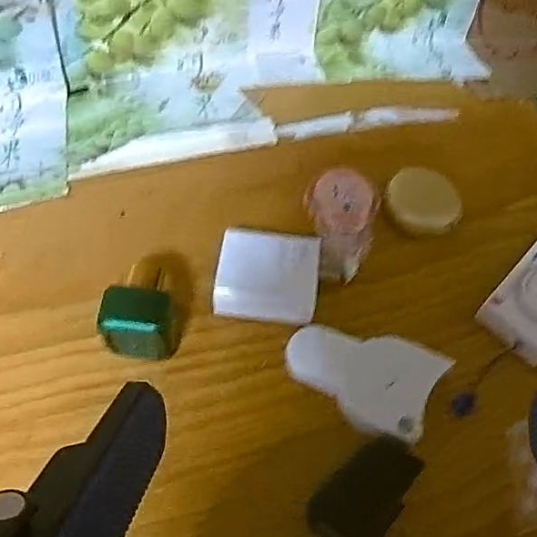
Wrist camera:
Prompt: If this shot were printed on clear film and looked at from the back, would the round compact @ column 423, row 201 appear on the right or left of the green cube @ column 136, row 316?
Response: left

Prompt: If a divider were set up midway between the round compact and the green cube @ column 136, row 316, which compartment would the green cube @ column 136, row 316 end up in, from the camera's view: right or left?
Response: left

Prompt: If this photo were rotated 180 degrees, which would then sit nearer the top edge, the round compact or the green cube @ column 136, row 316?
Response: the green cube

